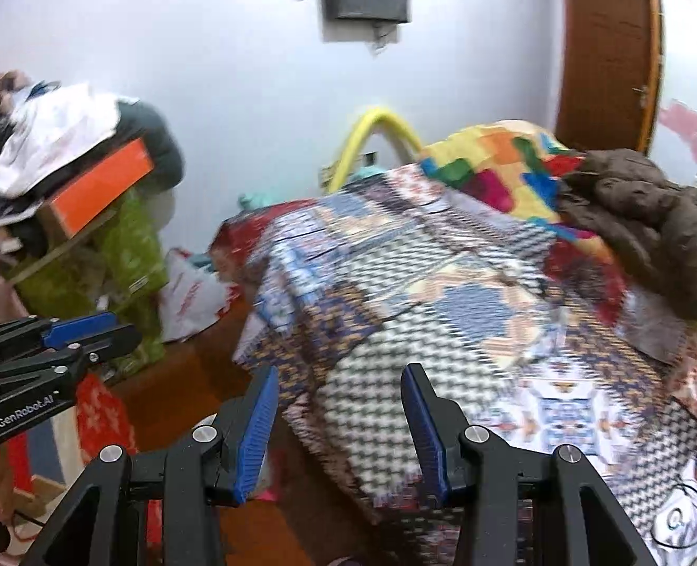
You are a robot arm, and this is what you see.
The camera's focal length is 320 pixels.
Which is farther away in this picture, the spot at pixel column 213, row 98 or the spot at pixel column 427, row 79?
The spot at pixel column 427, row 79 is farther.
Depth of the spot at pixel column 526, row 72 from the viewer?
That's 178.1 cm.
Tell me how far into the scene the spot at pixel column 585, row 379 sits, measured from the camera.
Estimated at 36.2 cm.
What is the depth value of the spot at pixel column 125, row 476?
Depth: 5.7 cm.
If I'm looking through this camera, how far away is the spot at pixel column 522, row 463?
The depth is 7.0 cm.
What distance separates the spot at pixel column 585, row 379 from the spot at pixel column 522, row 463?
roughly 42.5 cm
